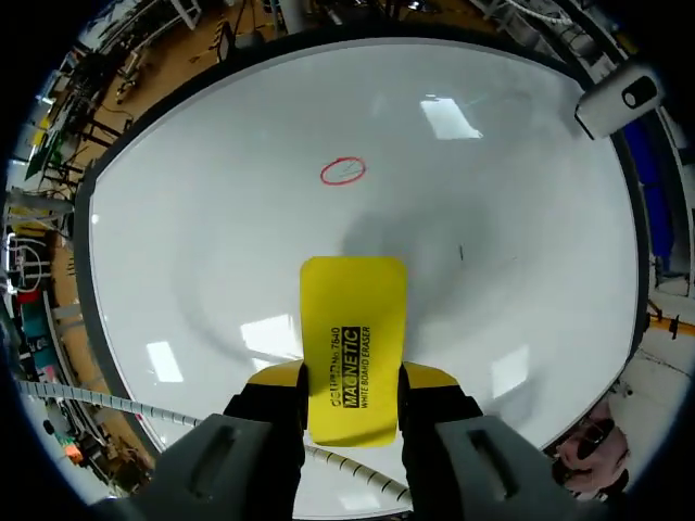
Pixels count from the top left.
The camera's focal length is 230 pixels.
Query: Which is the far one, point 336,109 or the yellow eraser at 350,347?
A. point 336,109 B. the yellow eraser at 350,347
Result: A
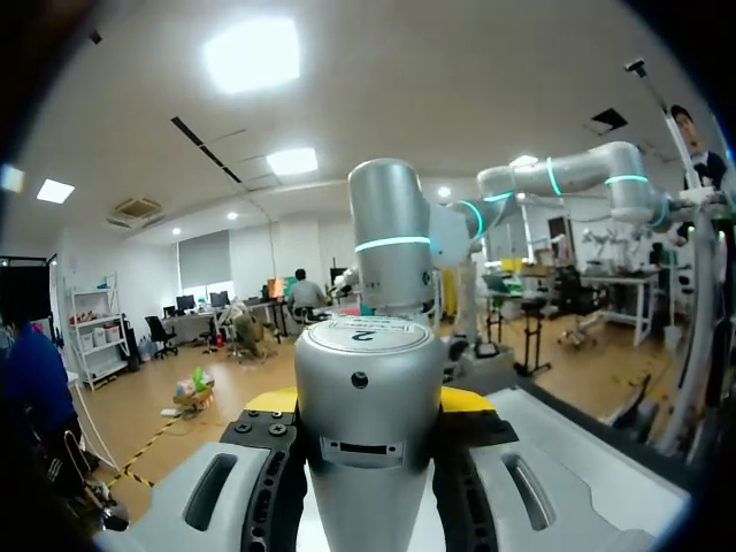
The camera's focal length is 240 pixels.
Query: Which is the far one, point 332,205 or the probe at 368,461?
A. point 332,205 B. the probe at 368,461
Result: A
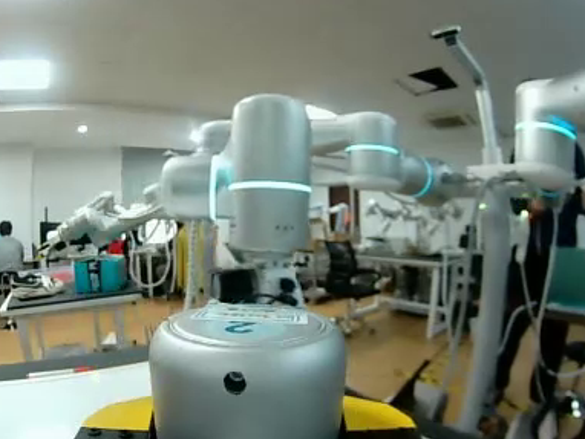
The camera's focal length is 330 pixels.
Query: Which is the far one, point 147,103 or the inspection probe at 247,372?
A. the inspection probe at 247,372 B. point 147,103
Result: B
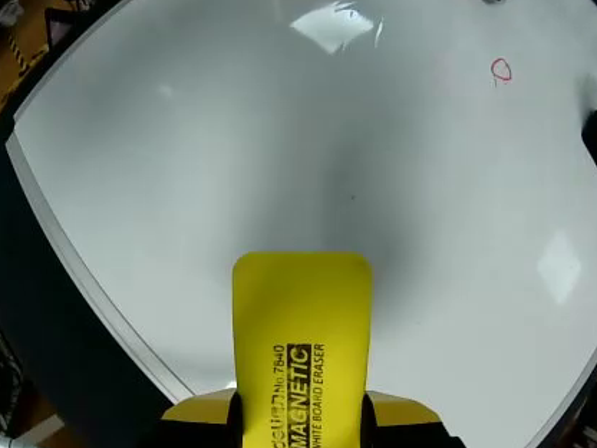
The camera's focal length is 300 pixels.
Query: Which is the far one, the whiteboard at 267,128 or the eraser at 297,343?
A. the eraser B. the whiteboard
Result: B
